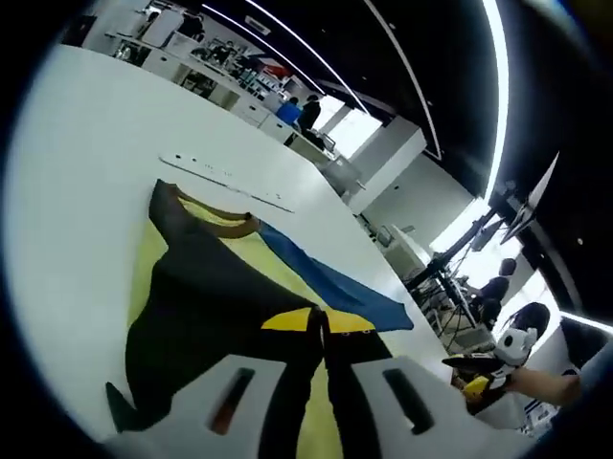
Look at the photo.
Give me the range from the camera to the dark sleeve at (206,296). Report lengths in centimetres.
approximately 14.4 centimetres

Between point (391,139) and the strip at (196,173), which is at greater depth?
point (391,139)

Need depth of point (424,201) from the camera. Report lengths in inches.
approximately 171.8 inches

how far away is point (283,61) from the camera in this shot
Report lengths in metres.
approximately 4.766 metres

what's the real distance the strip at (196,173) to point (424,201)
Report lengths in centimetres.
approximately 499.6 centimetres

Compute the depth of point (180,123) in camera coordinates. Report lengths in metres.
approximately 0.337 metres

